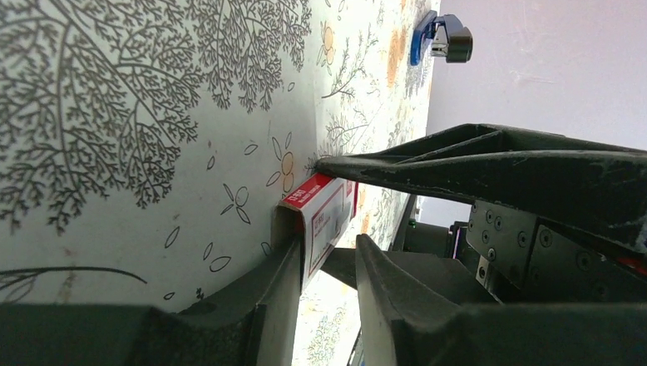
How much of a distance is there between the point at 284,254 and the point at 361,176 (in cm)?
4.8

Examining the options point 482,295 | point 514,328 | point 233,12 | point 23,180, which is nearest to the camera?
point 514,328

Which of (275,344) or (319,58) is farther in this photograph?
(319,58)

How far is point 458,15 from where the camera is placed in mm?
623

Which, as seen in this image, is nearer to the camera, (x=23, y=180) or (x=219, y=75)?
(x=23, y=180)

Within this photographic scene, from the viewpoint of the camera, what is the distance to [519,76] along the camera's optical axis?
2.089ft

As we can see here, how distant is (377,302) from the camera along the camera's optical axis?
0.254ft

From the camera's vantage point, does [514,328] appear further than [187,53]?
No

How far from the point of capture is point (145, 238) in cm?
7.7

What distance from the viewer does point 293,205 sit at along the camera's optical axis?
5.33 inches

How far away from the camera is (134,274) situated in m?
0.076

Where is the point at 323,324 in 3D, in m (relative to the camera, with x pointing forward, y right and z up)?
(0.219, 0.000, -0.088)

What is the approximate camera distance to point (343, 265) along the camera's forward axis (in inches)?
6.33

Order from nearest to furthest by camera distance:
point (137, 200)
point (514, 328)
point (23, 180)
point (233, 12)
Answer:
1. point (514, 328)
2. point (23, 180)
3. point (137, 200)
4. point (233, 12)

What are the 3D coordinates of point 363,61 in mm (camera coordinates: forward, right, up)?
(215, 24, 73)

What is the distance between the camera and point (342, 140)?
199mm

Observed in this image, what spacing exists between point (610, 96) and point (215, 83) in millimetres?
741

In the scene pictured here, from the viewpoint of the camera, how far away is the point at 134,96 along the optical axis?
70mm

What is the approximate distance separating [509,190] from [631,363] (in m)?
0.085

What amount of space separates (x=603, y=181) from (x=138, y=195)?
108mm

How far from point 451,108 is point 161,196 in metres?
0.710

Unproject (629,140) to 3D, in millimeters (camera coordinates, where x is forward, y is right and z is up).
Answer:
(622, 552, 76)

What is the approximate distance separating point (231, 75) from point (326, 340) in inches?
7.56
